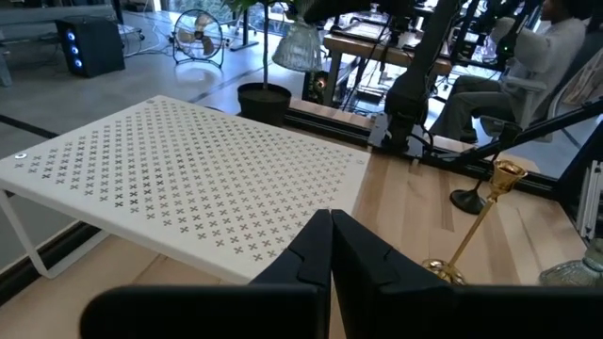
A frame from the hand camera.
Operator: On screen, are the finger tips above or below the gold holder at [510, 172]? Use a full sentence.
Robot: The finger tips appear below the gold holder at [510, 172] in the shot.
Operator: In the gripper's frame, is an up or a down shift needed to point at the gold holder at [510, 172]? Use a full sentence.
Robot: In the tool frame, the vertical direction toward the gold holder at [510, 172] is down.
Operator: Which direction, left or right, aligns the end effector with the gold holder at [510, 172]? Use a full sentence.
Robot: In this image, the gold holder at [510, 172] sits on the gripper's right.
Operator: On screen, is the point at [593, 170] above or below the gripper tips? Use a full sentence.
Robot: The point at [593, 170] appears above the gripper tips in the image.
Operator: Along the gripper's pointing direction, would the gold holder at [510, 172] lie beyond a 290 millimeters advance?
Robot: No
